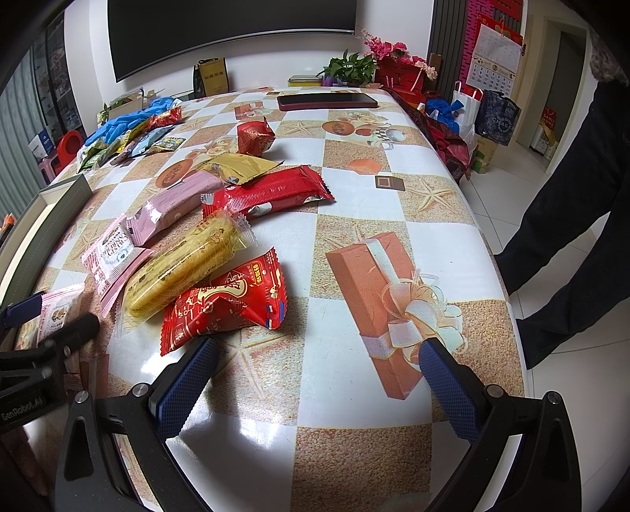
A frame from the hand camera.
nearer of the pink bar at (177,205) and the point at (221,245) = the point at (221,245)
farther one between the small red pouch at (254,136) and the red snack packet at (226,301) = the small red pouch
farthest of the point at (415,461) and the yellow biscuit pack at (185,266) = the yellow biscuit pack at (185,266)
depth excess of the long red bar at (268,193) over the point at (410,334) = 0.042 m
